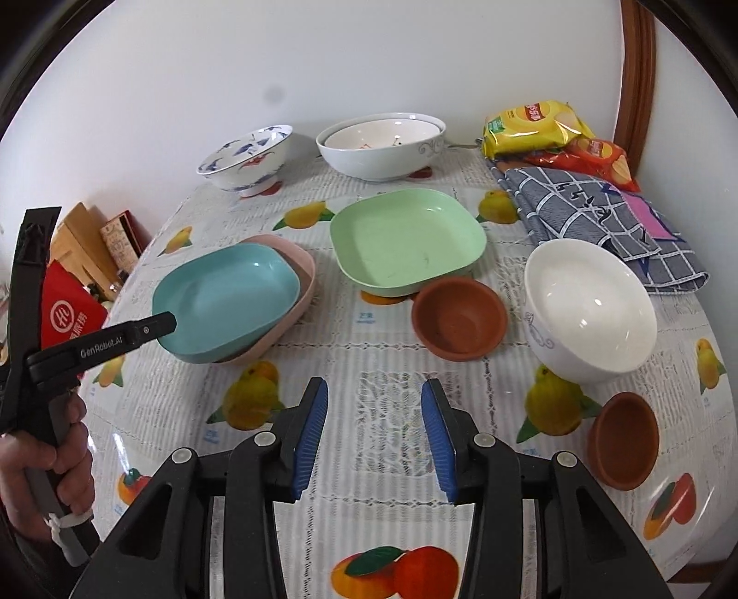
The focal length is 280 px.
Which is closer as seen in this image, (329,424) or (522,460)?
(522,460)

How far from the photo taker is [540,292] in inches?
7.60

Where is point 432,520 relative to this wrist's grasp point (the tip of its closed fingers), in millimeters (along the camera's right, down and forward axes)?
(36, 98, 18)

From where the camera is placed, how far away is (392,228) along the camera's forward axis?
31.3cm

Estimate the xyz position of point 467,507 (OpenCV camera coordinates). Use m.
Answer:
(0.060, 0.127, 0.148)

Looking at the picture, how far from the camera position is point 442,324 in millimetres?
224

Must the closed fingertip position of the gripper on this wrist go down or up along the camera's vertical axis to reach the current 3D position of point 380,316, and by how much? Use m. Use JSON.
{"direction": "up", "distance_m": 0.035}

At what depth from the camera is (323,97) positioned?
40.7cm

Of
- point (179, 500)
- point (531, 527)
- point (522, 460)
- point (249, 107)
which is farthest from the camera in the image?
point (249, 107)

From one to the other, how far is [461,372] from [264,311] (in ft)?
0.609

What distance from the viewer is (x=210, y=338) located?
235 mm

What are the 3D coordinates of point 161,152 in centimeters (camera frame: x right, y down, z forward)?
(-51.1, -38.7, 45.1)

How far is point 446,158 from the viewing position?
414 mm

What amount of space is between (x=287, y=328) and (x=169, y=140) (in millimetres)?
611

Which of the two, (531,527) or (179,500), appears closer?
(179,500)

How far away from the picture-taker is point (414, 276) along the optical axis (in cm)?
26.6

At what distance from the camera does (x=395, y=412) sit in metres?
0.196

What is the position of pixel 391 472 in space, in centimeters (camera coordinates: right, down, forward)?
(1.1, 10.7, 17.0)

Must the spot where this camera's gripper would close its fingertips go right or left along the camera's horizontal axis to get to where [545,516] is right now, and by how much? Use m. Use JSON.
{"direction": "right", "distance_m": 0.040}

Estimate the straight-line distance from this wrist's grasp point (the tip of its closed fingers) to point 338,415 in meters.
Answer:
0.085

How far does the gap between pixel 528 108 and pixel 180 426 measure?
2.043 ft

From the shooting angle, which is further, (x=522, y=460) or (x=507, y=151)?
(x=507, y=151)

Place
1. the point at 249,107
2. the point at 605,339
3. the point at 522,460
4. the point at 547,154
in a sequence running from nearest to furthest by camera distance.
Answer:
the point at 522,460 < the point at 605,339 < the point at 547,154 < the point at 249,107

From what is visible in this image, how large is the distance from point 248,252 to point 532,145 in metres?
0.425

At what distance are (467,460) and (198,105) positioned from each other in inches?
27.26

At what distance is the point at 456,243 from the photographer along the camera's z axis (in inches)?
11.23

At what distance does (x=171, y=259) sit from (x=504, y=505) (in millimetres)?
487
